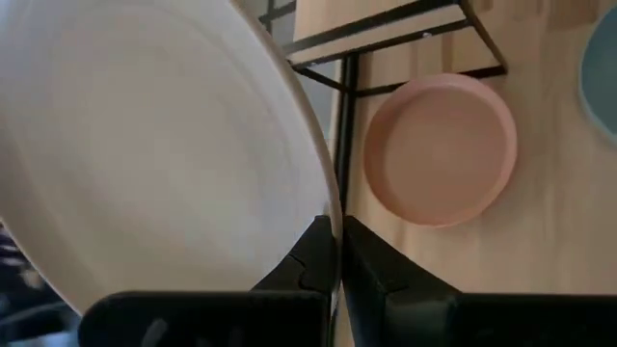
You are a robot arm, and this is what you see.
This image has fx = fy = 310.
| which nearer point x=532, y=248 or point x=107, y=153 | point x=107, y=153 |
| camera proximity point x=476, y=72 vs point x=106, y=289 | point x=106, y=289 |
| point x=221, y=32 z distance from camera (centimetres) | 10.7 |
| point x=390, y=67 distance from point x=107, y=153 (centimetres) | 39.2 |
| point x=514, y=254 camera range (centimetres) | 32.5 |
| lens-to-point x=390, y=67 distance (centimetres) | 44.8 |
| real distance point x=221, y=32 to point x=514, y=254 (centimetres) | 35.4 |
